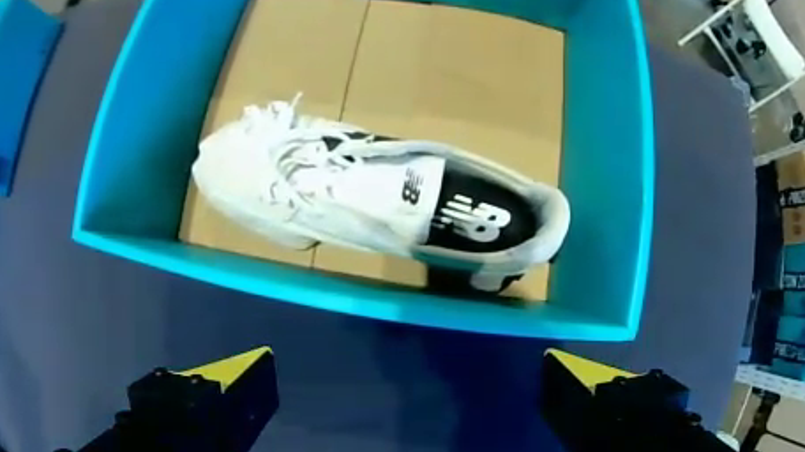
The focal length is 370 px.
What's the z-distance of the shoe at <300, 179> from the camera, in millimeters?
~237mm
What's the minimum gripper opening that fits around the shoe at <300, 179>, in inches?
~2.8in
